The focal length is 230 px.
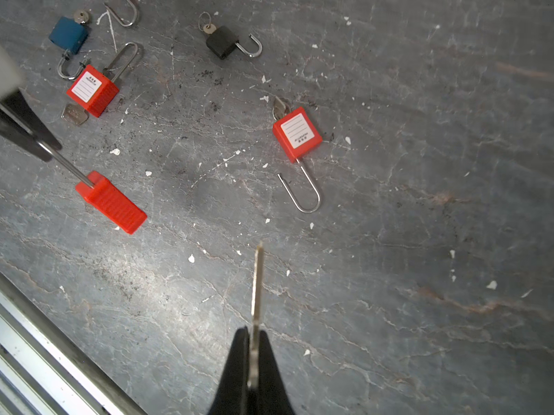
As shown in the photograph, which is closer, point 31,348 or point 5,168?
point 31,348

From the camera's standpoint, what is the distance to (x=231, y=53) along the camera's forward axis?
297 mm

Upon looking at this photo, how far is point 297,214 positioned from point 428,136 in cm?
17.6

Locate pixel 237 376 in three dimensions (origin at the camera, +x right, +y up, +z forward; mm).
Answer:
(-12, -46, 67)

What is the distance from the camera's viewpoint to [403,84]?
0.30m

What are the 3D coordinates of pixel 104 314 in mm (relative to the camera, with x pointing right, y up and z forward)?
(-199, -116, 247)

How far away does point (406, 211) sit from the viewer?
28.2 cm

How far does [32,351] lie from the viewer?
23.7 centimetres

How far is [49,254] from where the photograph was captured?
0.25 m

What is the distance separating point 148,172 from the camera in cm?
27.1

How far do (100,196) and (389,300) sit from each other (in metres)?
0.29

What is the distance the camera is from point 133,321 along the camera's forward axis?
248 mm

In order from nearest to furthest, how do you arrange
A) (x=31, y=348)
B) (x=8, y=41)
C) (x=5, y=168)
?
(x=31, y=348)
(x=5, y=168)
(x=8, y=41)

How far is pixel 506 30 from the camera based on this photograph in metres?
0.32

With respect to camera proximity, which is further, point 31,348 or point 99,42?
point 99,42

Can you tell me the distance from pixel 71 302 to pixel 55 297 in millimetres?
21

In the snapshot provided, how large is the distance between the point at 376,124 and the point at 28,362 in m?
0.48
